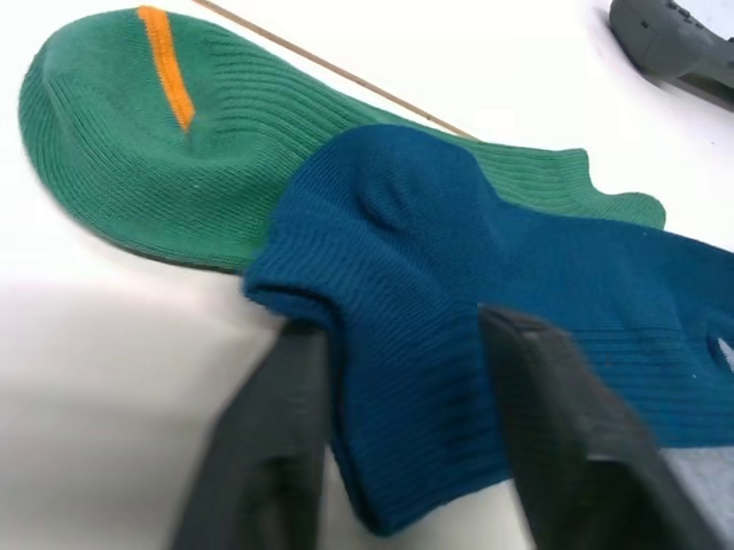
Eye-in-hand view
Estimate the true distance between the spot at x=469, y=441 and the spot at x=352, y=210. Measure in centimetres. 5.6 cm.
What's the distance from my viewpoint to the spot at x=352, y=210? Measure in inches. 4.2 in.
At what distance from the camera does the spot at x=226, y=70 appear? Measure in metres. 0.117 m.
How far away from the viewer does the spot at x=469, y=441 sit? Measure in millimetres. 91 mm.
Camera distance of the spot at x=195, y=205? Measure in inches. 4.0 in.
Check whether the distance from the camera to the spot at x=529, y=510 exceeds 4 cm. Yes.
